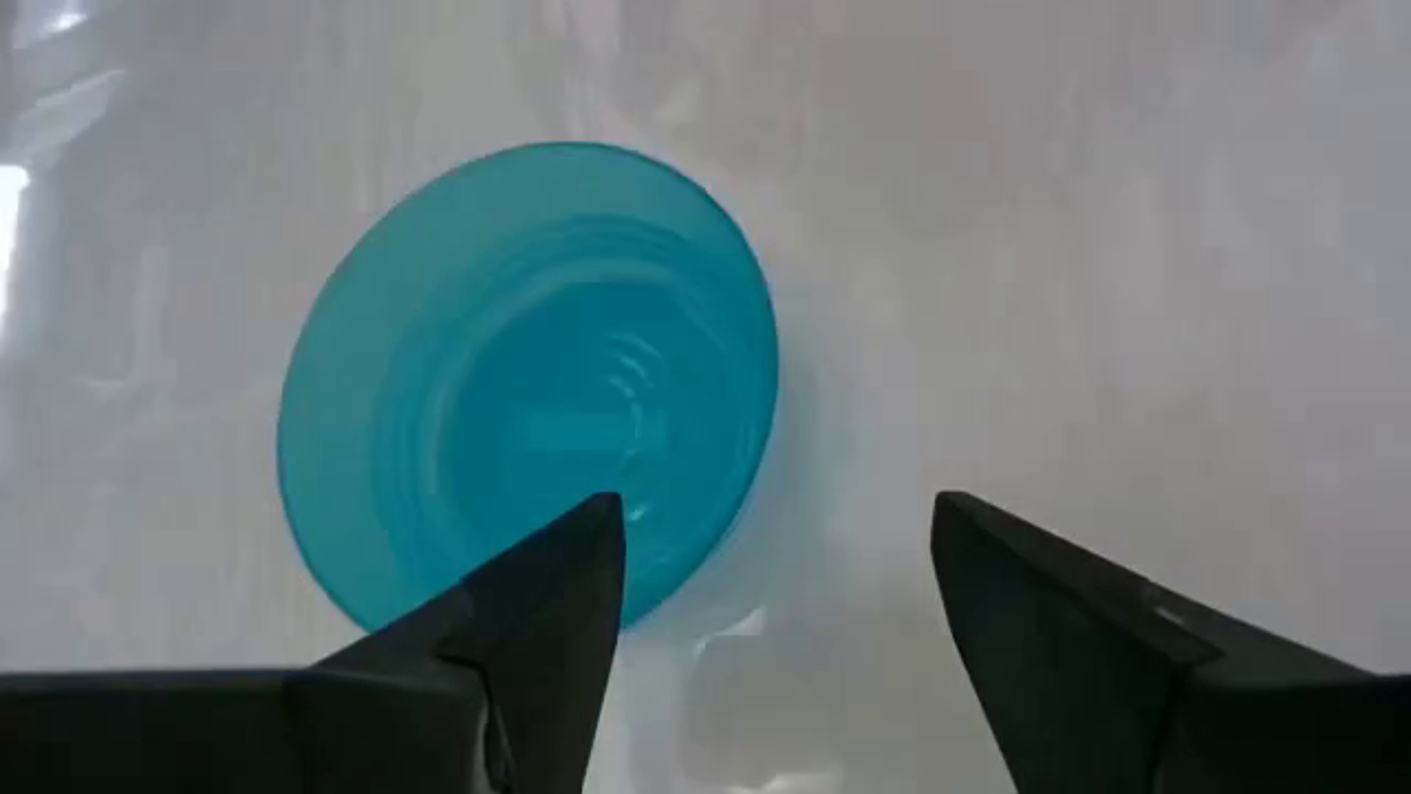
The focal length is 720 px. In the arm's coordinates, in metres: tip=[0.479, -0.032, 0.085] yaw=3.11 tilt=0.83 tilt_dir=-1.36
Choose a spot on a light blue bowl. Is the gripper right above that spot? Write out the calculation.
Light blue bowl: pixel (536, 365)
Going straight down, the gripper lands at: (819, 594)
Gap right in the image ≈ -0.067 m
Gap up in the image ≈ 0.060 m
Image right, in the arm's axes = (cos(yaw), sin(yaw)) = (cos(3.11), sin(3.11)) = (-1.000, 0.032)
Image up, in the arm's axes = (-sin(yaw), cos(yaw)) = (-0.032, -1.000)
Move = gap right × image right + gap up × image up = -0.067 × (-1.000, 0.032) + 0.060 × (-0.032, -1.000) = (0.065, -0.062) m
Goal = tip + move = (0.479, -0.032) + (0.065, -0.062) = (0.544, -0.094) m
Distance to move = √(0.065² + (-0.062)²) = 0.090 m
Lined up (within 0.02 m)? 0.090 ≥ 0.02, so no
